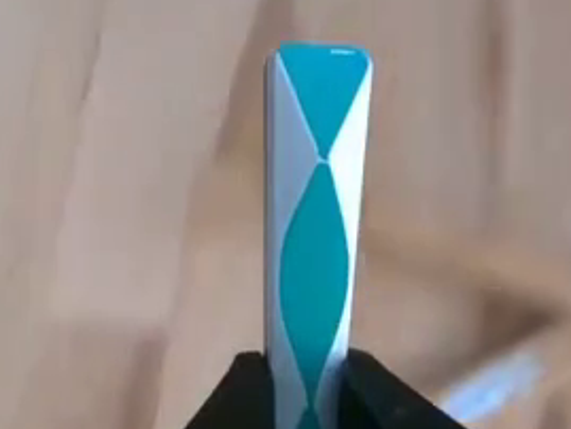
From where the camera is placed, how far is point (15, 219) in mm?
240

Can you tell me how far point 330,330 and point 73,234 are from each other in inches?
6.58

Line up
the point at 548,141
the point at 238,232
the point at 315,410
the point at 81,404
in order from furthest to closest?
the point at 548,141 > the point at 238,232 > the point at 81,404 > the point at 315,410

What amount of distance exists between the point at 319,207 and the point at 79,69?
0.193 metres

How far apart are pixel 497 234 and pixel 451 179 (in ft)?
0.099

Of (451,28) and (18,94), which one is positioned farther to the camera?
(451,28)

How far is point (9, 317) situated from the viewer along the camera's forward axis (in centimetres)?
22.9

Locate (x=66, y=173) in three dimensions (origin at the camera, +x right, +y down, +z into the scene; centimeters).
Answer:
(-8.1, -1.5, 25.1)

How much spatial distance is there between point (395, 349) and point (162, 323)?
0.090 meters

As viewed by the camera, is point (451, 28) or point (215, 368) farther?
point (451, 28)

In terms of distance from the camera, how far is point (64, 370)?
0.749 ft

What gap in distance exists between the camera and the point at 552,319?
279 mm

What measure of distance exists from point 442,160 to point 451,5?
78 mm

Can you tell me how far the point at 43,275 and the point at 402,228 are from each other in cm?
14.0

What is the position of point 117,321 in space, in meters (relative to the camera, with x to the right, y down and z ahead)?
(-0.059, 0.038, 0.238)

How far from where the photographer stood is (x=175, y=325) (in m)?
0.243

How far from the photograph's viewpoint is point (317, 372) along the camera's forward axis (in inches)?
3.84

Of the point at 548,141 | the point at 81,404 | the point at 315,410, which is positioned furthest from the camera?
the point at 548,141

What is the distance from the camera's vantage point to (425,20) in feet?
1.046

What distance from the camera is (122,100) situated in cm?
26.6

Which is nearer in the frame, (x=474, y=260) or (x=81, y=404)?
(x=81, y=404)

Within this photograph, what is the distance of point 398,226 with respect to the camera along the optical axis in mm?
282

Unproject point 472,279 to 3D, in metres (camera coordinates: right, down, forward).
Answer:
(0.075, 0.027, 0.284)
